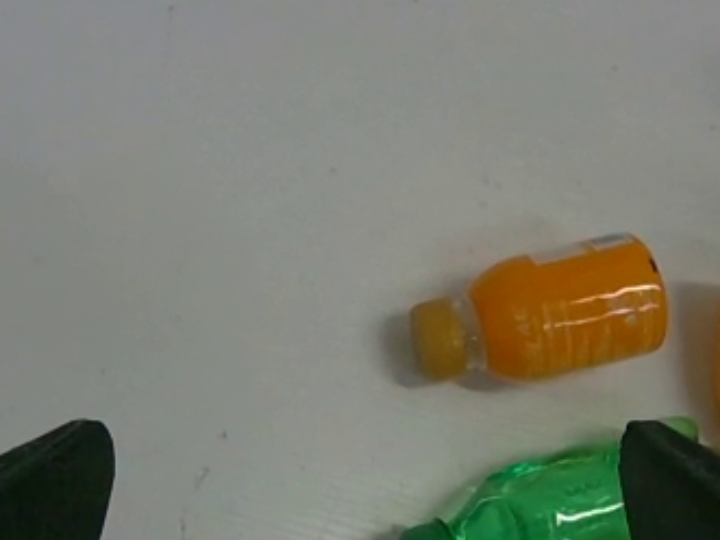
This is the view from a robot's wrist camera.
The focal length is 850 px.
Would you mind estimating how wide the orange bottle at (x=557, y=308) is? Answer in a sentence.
That'd be about 5.8 centimetres.
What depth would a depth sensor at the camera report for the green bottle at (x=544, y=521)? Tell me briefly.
Maybe 37.8 centimetres.
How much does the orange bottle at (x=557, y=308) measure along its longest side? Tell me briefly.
Best guess, 12.1 centimetres.
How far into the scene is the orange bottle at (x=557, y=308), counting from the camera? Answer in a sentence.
It's 38.9 centimetres away.
